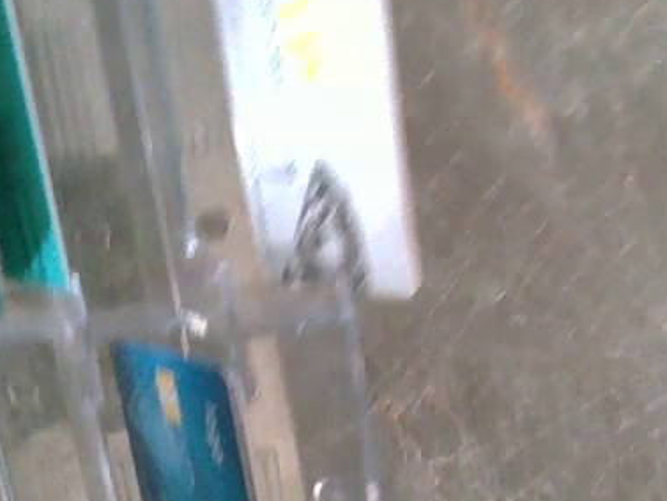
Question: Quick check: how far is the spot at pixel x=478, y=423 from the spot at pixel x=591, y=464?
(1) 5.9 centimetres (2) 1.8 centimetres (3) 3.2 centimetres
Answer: (1) 5.9 centimetres

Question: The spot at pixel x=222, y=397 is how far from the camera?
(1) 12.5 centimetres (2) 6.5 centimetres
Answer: (1) 12.5 centimetres

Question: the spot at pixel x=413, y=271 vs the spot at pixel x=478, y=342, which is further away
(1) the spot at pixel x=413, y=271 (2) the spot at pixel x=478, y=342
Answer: (2) the spot at pixel x=478, y=342

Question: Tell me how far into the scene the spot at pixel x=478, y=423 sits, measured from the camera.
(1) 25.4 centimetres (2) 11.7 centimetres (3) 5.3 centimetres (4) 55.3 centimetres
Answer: (1) 25.4 centimetres

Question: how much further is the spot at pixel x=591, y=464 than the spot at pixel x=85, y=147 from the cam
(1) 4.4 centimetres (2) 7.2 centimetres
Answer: (2) 7.2 centimetres

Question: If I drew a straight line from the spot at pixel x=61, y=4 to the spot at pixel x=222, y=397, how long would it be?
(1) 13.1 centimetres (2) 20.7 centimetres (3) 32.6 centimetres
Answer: (1) 13.1 centimetres

